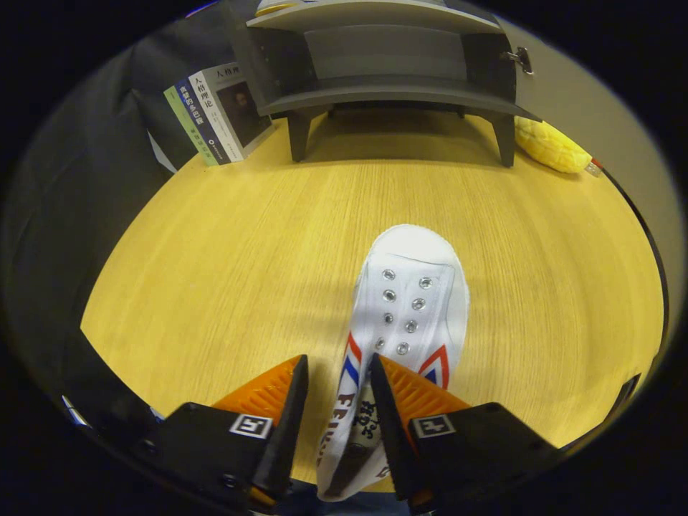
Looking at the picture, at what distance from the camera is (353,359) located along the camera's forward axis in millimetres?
134

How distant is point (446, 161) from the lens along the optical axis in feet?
0.92

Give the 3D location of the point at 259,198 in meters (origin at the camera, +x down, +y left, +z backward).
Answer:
(-0.093, 0.115, -0.298)

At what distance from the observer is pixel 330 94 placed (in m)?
0.22

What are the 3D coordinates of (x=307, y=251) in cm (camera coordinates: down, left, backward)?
(-0.8, 3.6, -23.3)

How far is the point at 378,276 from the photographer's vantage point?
15.4cm

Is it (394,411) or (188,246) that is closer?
(394,411)

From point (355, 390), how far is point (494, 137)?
51.3 cm

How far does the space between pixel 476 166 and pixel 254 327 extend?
1.158 feet

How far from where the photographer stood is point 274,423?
0.07 meters

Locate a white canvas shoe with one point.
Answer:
[411,286]

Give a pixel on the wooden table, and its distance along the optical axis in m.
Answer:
(225, 272), 0.234 m

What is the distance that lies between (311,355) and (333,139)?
37.9cm

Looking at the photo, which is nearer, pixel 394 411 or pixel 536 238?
pixel 394 411

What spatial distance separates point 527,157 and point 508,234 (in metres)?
0.25

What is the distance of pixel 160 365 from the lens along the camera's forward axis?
0.18 meters

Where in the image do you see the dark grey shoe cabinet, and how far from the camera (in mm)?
(382, 93), 212 mm

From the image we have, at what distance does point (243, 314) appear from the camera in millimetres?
202

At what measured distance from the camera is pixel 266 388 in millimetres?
99
